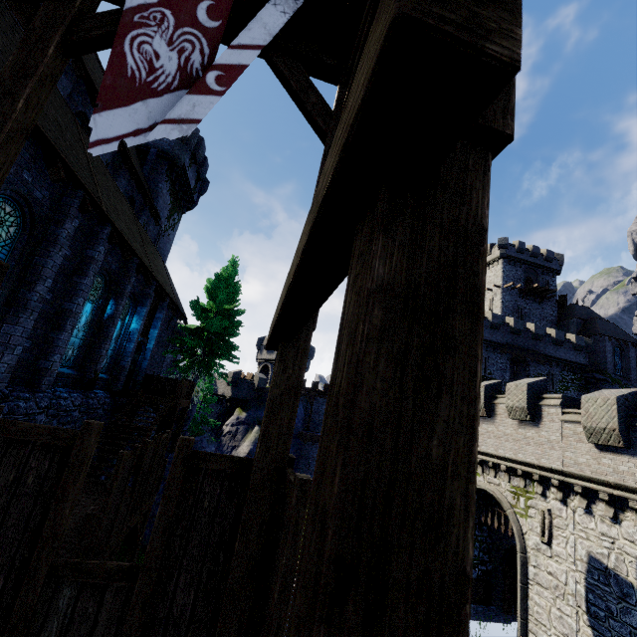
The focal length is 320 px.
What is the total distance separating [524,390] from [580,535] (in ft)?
19.8

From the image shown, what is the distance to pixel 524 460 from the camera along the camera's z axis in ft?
51.1

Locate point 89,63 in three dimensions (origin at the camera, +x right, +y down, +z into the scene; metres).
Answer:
(-10.04, -11.17, 13.94)

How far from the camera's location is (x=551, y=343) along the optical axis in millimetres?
39406

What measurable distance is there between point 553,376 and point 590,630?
32861 millimetres

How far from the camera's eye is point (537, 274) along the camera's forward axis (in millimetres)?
49188

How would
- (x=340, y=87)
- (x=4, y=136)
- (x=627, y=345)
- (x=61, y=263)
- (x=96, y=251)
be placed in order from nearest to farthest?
(x=4, y=136), (x=340, y=87), (x=61, y=263), (x=96, y=251), (x=627, y=345)

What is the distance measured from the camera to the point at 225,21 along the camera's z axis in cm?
380

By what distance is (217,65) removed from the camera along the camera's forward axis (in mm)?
3686

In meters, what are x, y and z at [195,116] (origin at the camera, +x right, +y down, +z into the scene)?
(-1.36, -2.24, 3.53)

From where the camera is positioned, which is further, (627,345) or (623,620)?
(627,345)

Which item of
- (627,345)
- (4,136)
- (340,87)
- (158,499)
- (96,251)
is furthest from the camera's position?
(627,345)

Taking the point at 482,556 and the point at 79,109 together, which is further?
the point at 482,556

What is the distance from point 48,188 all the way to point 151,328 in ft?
38.3

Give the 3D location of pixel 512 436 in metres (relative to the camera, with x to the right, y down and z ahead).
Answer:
(10.11, 6.16, 16.64)

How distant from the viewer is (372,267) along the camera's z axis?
0.83 meters

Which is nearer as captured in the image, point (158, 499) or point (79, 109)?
point (79, 109)

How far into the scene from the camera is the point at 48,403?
9.97m

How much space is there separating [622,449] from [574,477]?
7.78ft

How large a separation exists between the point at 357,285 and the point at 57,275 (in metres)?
12.2

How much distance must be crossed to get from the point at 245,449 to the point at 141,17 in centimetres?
3628

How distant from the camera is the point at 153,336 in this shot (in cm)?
1916

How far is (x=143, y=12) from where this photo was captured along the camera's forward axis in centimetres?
368
